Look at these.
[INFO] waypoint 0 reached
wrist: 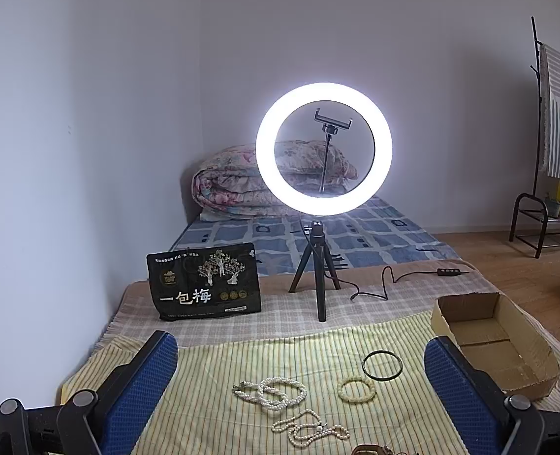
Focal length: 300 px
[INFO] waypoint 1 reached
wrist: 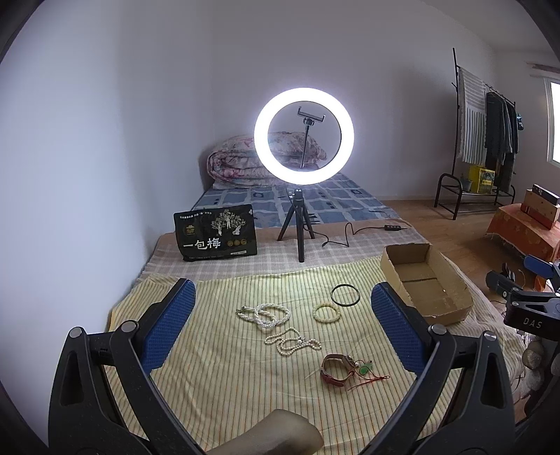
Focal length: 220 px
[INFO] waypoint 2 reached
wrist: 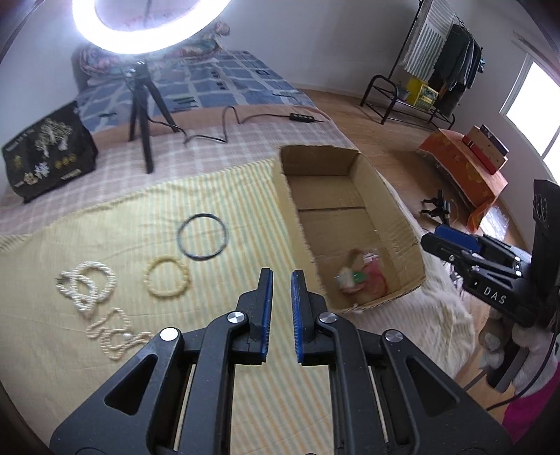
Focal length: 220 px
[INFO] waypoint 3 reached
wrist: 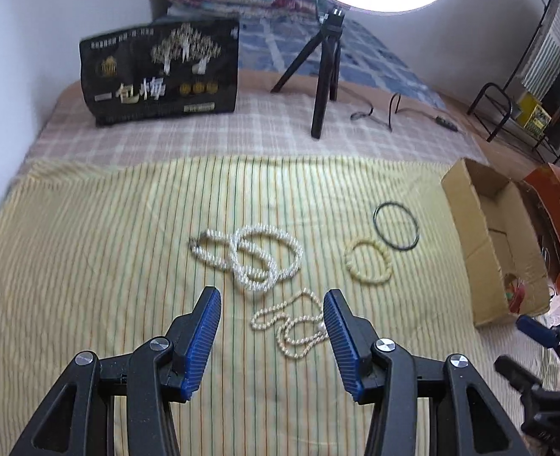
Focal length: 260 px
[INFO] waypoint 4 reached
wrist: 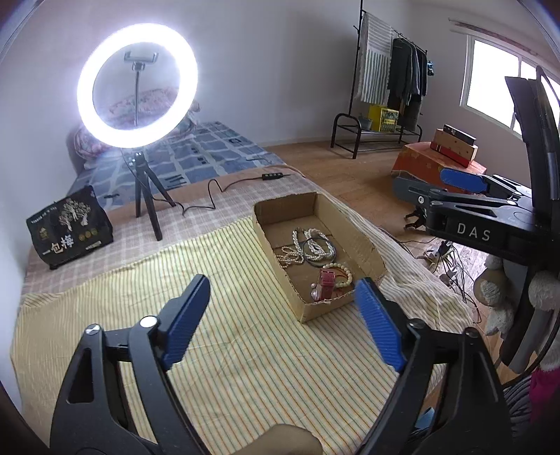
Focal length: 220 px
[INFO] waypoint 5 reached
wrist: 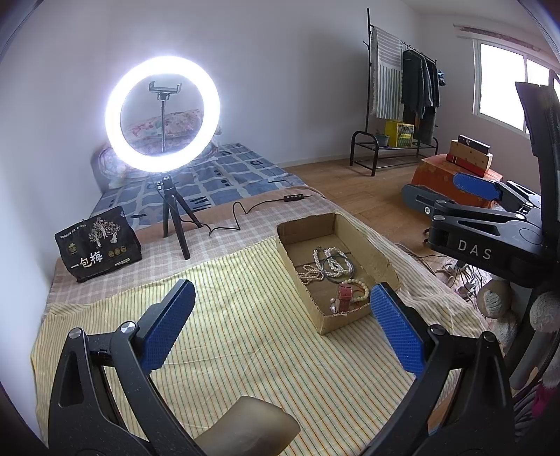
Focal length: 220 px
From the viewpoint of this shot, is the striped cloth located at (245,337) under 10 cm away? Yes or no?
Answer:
No.
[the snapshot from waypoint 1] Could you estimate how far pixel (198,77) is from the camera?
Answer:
Around 106.8 cm.
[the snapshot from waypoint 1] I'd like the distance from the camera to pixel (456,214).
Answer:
Pixel (456,214) sits about 151.3 cm away.
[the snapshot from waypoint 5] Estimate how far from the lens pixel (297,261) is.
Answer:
About 47.2 cm from the camera.
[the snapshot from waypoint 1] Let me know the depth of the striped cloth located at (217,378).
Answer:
I'd estimate 28.4 cm.
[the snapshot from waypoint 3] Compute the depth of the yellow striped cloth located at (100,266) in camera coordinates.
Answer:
That's 21.6 cm.
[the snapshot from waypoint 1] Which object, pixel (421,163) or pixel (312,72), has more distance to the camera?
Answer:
Pixel (421,163) is more distant.
